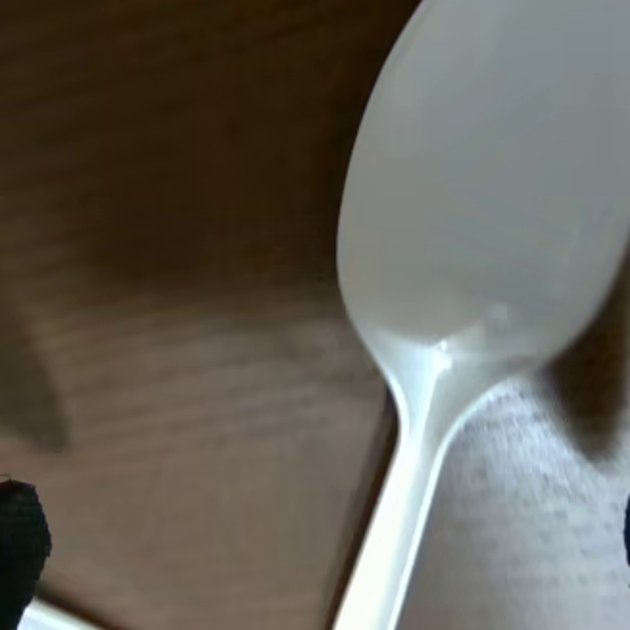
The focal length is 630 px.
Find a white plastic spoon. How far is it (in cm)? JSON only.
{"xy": [496, 187], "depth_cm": 8.0}
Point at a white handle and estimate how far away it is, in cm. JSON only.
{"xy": [381, 577], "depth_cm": 11.6}
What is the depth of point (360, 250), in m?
0.085
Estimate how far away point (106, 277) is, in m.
0.088
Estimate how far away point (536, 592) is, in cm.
11.7
